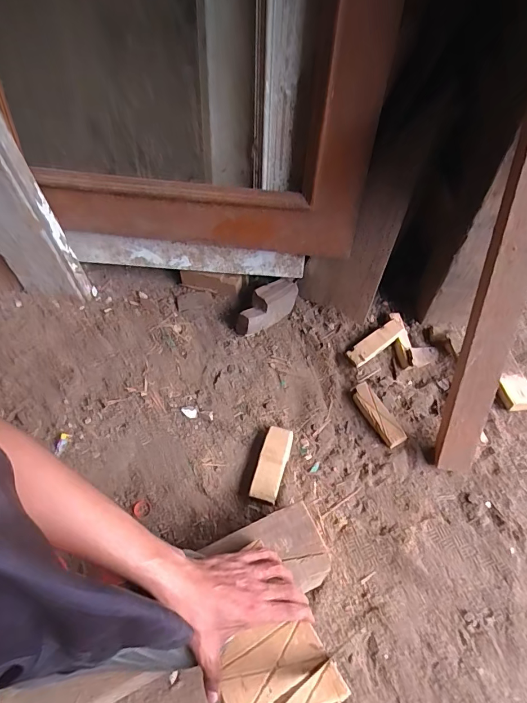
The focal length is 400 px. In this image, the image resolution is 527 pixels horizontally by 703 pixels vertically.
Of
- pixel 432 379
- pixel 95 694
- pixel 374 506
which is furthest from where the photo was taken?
pixel 432 379

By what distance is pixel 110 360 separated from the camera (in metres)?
0.795

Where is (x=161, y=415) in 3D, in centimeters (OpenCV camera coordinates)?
(-18.8, 11.8, 73.7)

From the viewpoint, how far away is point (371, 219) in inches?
28.18

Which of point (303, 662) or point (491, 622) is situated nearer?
point (303, 662)

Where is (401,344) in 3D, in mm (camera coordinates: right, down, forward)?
(272, -14, 793)

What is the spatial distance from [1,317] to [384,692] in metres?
0.916

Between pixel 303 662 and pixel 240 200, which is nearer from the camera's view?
pixel 303 662

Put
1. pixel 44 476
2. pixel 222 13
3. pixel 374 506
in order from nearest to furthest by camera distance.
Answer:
pixel 44 476
pixel 222 13
pixel 374 506

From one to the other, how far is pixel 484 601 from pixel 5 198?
3.099ft

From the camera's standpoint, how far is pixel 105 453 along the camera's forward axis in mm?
699

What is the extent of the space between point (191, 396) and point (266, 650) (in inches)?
16.50

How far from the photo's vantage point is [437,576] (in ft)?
1.970

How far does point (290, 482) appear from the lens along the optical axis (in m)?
0.678

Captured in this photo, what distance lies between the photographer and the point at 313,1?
514mm

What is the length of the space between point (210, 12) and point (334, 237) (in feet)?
1.167

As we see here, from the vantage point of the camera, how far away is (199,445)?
2.320ft

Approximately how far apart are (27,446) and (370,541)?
512 mm

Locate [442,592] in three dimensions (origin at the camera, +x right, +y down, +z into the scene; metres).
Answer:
(0.264, 0.355, 0.590)

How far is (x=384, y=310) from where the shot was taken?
866 mm

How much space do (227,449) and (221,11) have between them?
653 millimetres

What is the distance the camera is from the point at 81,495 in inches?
14.92

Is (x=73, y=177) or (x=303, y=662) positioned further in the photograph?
(x=73, y=177)
